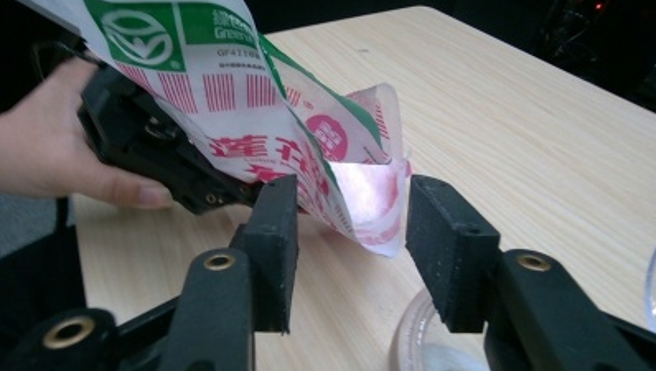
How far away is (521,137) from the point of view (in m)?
0.380

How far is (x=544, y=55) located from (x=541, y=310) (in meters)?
1.890

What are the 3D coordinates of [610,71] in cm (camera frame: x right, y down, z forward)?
(118.1, -47.6, 149.8)

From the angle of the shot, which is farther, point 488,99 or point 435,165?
point 488,99

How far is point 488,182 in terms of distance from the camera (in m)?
0.330

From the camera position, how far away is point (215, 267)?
68 millimetres

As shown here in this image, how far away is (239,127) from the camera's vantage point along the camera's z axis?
0.499ft

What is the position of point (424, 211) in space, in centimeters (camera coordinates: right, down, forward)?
(2.4, 0.7, 9.1)

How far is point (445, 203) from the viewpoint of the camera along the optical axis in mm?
85

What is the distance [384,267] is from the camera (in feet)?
0.854

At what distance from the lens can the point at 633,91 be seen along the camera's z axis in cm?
135.0

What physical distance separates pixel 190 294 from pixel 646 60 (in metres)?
1.797

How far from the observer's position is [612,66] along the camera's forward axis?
1.490m

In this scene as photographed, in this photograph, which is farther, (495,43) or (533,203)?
(495,43)

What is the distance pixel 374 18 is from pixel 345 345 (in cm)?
53.0

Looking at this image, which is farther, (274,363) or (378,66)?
(378,66)

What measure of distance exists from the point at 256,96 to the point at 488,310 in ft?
0.355
